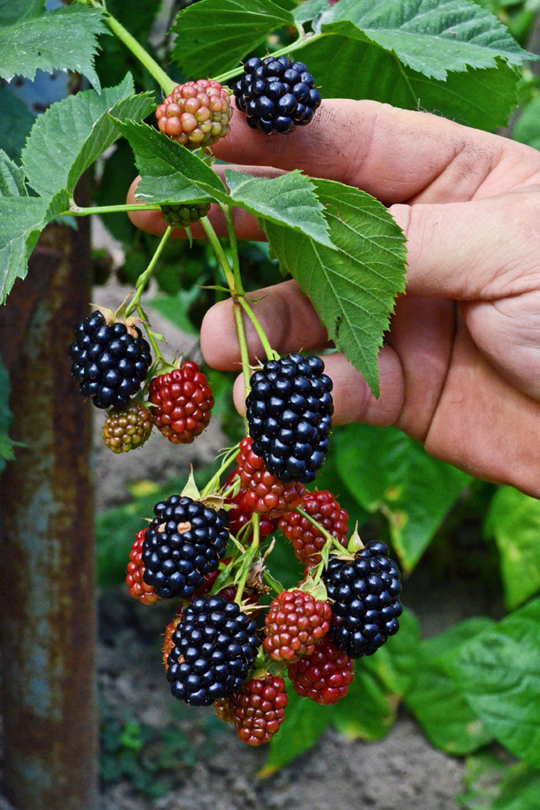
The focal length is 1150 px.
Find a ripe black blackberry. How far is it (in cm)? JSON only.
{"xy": [291, 415], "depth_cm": 25.9}
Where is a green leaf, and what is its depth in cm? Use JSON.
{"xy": [409, 84], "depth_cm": 34.2}
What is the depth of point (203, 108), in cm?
27.2
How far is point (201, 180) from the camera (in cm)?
26.0
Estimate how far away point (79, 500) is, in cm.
45.6
